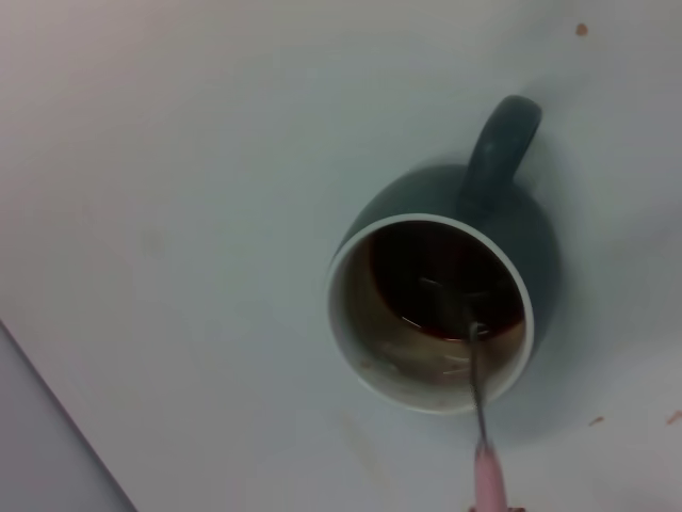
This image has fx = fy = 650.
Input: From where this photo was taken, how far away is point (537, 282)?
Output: roughly 23.6 cm
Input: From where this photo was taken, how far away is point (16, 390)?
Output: roughly 43.0 cm
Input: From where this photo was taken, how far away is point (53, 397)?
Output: roughly 42.9 cm
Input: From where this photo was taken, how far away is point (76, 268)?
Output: roughly 39.1 cm
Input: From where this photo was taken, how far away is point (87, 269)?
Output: roughly 38.8 cm
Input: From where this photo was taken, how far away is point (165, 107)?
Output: roughly 33.8 cm
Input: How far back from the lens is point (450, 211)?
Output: roughly 22.7 cm
